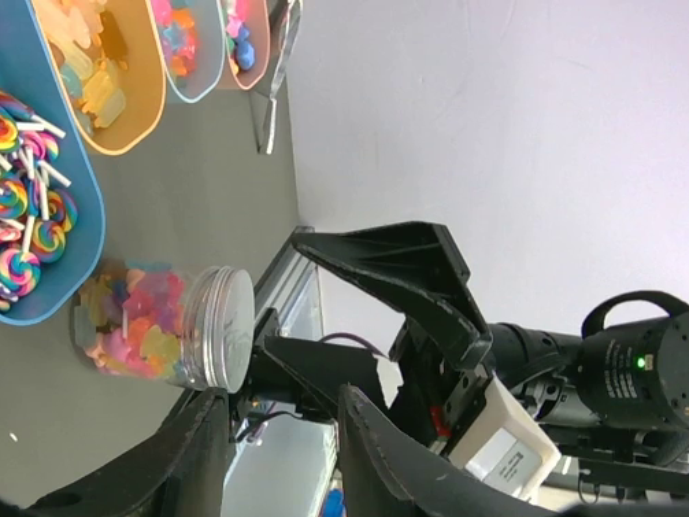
Work out how far the round lid at [230, 318] is from the camera's viewpoint. In inches, please. Round it. Somewhere near 14 inches.
how far forward must the claw go to be level with the blue tray at [19, 67]
In inches, please. Round it. About 7 inches, forward only.
How far laterally do the gripper fingers have to travel to be aligned with the blue tray at [19, 67]? In inches, please. Round it. I'd say 5 inches to the left.
Left of the end effector or right of it, where's the round lid at [230, 318]? My answer: left.
